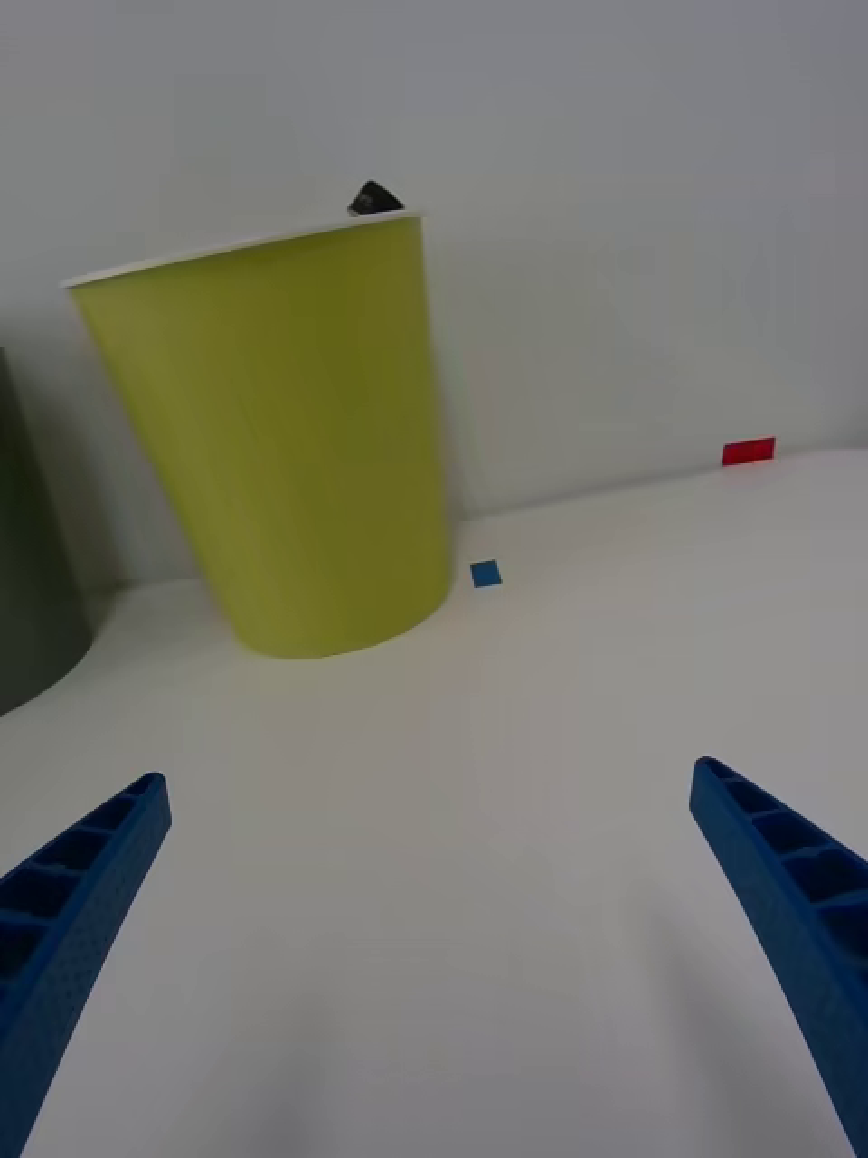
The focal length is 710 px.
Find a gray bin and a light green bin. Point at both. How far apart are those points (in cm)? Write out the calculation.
Gray bin: at (28, 579), depth ≈ 44.1 cm
Light green bin: at (297, 442), depth ≈ 36.7 cm
Offset across the image ≈ 19.7 cm
Depth offset = 44.1 - 36.7 = 7.4 cm
Total distance = √(offset across the image² + depth offset²) = √(19.7² + 7.4²) = 21.0 cm
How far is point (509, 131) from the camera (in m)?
0.464
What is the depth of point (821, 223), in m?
0.508
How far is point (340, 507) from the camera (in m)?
0.391
